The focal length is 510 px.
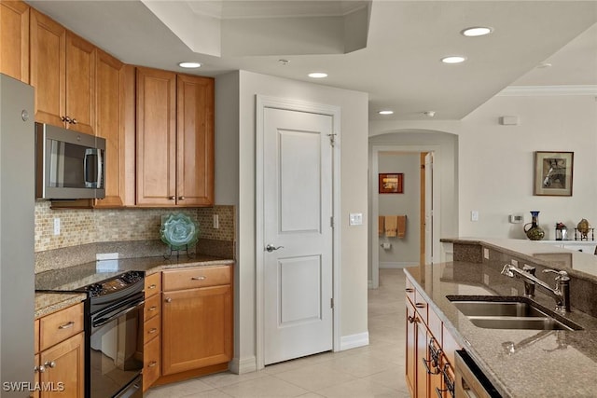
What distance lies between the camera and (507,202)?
20.6ft

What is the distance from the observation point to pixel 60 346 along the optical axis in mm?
2309

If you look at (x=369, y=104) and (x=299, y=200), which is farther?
(x=369, y=104)

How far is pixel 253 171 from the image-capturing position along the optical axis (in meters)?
3.94

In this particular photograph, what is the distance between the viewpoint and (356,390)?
3.56 m

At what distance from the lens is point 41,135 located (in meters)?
2.58

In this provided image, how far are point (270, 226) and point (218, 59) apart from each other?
133 cm

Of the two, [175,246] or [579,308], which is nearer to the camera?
[579,308]

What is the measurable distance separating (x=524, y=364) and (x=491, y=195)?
523 cm

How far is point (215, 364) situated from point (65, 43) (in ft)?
8.06

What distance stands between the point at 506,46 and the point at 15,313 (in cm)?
304

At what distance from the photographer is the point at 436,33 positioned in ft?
9.71

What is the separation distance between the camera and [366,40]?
3.19 m

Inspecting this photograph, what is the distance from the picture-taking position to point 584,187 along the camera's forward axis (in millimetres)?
6211

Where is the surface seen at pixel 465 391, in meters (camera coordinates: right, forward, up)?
(0.53, 1.62, -0.62)

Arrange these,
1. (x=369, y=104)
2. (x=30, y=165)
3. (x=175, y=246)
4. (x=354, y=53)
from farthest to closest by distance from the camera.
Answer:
(x=369, y=104) > (x=175, y=246) > (x=354, y=53) > (x=30, y=165)

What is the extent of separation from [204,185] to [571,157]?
4641 mm

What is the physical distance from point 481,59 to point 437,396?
235cm

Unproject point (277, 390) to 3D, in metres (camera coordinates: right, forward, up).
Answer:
(-0.15, 3.54, -1.33)

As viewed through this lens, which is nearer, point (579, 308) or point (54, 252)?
point (579, 308)

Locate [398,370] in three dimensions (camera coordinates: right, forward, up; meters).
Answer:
(0.78, 3.96, -1.34)

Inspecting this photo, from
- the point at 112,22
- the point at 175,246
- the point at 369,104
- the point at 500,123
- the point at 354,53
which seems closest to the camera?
the point at 112,22

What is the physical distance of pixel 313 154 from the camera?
4305 mm
